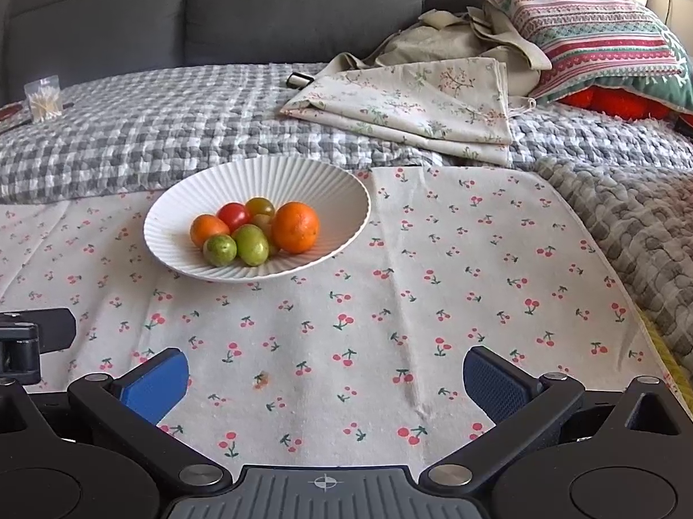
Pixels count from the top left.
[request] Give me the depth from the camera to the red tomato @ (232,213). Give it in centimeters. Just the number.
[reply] 40.0
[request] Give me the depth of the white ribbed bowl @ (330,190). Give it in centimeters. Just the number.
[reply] 43.9
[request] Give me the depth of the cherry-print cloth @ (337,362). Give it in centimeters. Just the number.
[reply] 29.4
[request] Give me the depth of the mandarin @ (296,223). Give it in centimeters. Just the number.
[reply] 35.1
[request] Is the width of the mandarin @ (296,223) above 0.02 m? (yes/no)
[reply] Yes.
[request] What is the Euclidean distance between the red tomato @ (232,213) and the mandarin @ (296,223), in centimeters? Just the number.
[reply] 8.2
